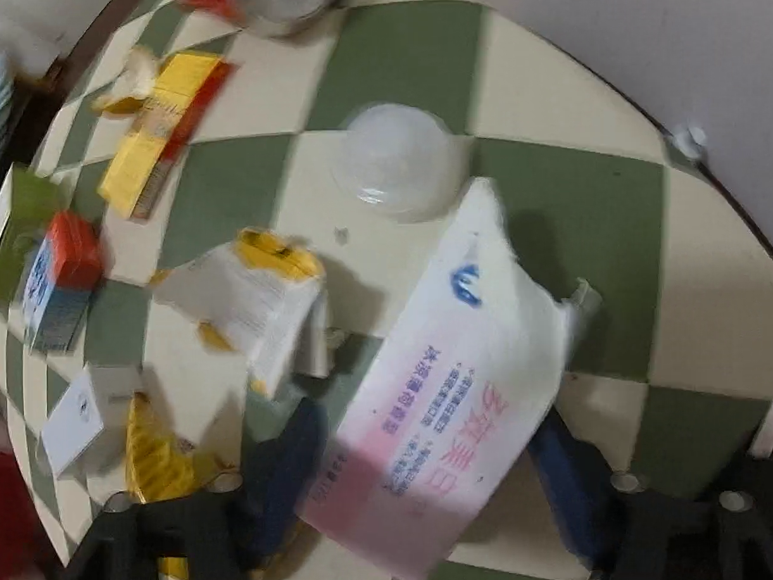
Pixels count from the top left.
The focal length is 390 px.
### Which way, left or right, should the view swing so the shot moves off the pink-and-white wipes packet @ (453, 380) and onto the torn white-and-yellow wrapper?
a) right
b) left
b

### Name the side of the torn white-and-yellow wrapper where the pink-and-white wipes packet @ (453, 380) is, right or left.
a) right
b) left
a

